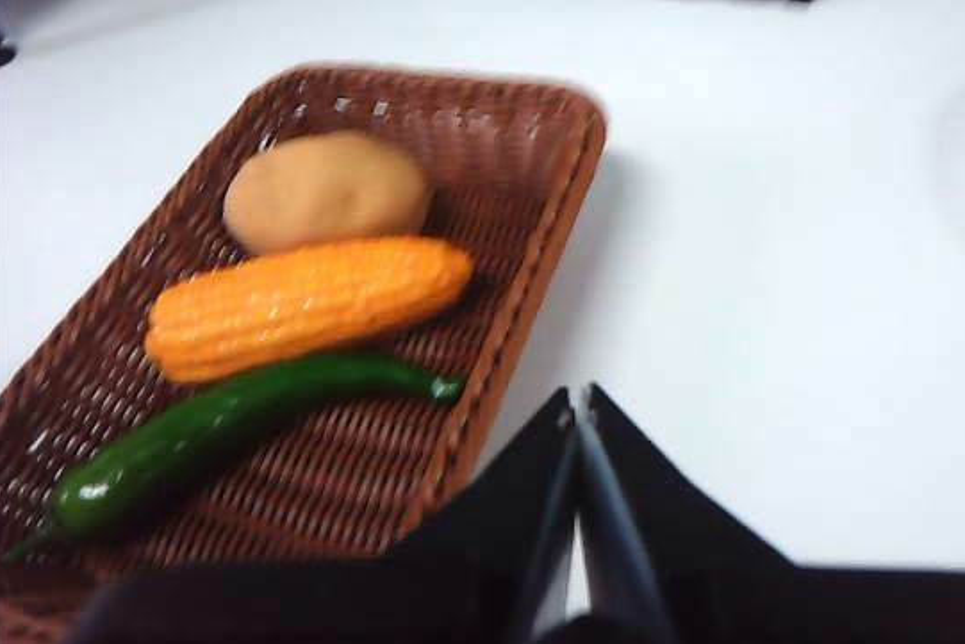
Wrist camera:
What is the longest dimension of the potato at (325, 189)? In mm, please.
90 millimeters.

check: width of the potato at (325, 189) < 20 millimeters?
No.

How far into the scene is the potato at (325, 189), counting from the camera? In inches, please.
14.1 inches.

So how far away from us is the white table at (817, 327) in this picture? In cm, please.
37.1 centimeters.

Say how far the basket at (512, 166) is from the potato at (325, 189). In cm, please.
10.2 centimeters.

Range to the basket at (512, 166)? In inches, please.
16.7 inches.

